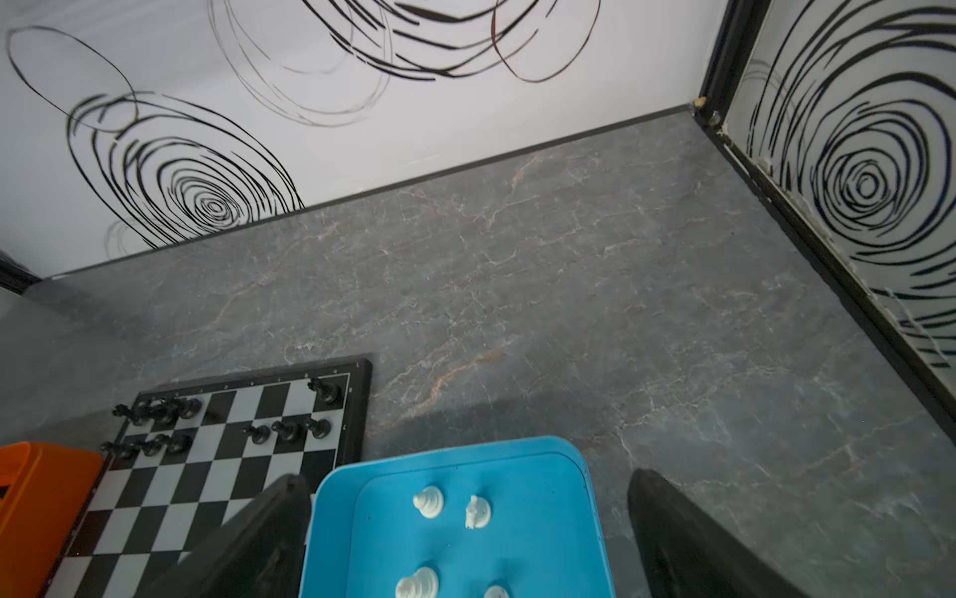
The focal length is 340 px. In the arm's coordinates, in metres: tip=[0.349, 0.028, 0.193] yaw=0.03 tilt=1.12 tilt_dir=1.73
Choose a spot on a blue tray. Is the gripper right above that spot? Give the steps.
Blue tray: at (539, 553)
Going straight down, the gripper lands at: (530, 531)
Offset right in the picture ≈ 0.005 m
Offset up in the picture ≈ -0.011 m
Picture right, in the arm's axes = (cos(yaw), sin(yaw)) = (cos(0.03), sin(0.03)) = (1.000, 0.030)
Picture up, in the arm's axes = (-sin(yaw), cos(yaw)) = (-0.030, 1.000)
Move = offset right × picture right + offset up × picture up = 0.005 × (1.000, 0.030) + (-0.011) × (-0.030, 1.000) = (0.005, -0.011) m
New position = tip + move = (0.349, 0.028) + (0.005, -0.011) = (0.354, 0.017) m
Length of the move = √(0.005² + (-0.011)²) = 0.012 m
Lined up (within 0.02 m)? 0.012 < 0.02, so yes
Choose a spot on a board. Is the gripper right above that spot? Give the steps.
Board: at (164, 499)
Going straight down, the gripper lands at: (530, 531)
Offset right in the picture ≈ -0.322 m
Offset up in the picture ≈ 0.030 m
Picture right, in the arm's axes = (cos(yaw), sin(yaw)) = (cos(0.03), sin(0.03)) = (1.000, 0.030)
Picture up, in the arm's axes = (-sin(yaw), cos(yaw)) = (-0.030, 1.000)
Move = offset right × picture right + offset up × picture up = -0.322 × (1.000, 0.030) + 0.030 × (-0.030, 1.000) = (-0.323, 0.020) m
New position = tip + move = (0.349, 0.028) + (-0.323, 0.020) = (0.026, 0.048) m
Length of the move = √((-0.323)² + 0.020²) = 0.324 m
Lined up (within 0.02 m)? 0.324 ≥ 0.02, so no
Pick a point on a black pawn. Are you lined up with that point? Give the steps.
Black pawn: at (320, 428)
Going straight down, the gripper lands at: (530, 531)
Offset right in the picture ≈ -0.171 m
Offset up in the picture ≈ 0.074 m
Picture right, in the arm's axes = (cos(yaw), sin(yaw)) = (cos(0.03), sin(0.03)) = (1.000, 0.030)
Picture up, in the arm's axes = (-sin(yaw), cos(yaw)) = (-0.030, 1.000)
Move = offset right × picture right + offset up × picture up = -0.171 × (1.000, 0.030) + 0.074 × (-0.030, 1.000) = (-0.173, 0.069) m
New position = tip + move = (0.349, 0.028) + (-0.173, 0.069) = (0.176, 0.097) m
Length of the move = √((-0.173)² + 0.069²) = 0.186 m
Lined up (within 0.02 m)? 0.186 ≥ 0.02, so no
